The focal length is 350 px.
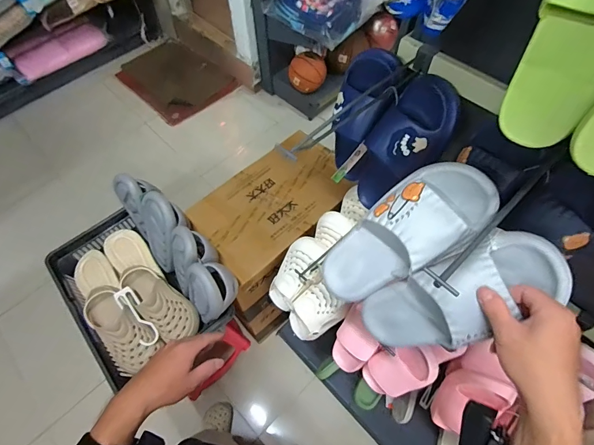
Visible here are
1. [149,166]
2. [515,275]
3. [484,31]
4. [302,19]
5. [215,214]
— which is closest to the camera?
[515,275]

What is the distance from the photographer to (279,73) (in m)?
2.343

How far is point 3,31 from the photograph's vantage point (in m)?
1.964

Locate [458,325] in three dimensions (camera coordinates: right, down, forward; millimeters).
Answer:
(193, 125, 423)

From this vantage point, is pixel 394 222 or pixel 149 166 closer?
pixel 394 222

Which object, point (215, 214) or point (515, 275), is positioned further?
point (215, 214)

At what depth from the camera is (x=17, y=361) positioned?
157.0cm

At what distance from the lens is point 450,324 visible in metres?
0.425

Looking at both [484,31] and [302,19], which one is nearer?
[484,31]

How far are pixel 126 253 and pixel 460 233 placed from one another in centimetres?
90.1

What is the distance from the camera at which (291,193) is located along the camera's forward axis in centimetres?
109.0

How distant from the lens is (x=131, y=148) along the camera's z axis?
1925 mm

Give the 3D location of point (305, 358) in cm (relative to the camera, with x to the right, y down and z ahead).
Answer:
(3.2, 52.8, 133.2)

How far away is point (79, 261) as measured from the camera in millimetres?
965

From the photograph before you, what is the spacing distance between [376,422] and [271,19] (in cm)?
213.5

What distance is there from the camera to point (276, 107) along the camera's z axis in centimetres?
250.8

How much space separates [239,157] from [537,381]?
200.5 centimetres

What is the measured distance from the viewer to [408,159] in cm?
61.2

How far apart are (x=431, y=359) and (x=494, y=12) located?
0.629 meters

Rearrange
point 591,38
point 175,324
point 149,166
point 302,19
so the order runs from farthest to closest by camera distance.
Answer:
point 149,166
point 302,19
point 175,324
point 591,38

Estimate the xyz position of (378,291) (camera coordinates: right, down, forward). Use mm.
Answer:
(126, 110, 547)

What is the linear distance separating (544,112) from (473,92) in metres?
0.271

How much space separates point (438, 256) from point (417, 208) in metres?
0.067
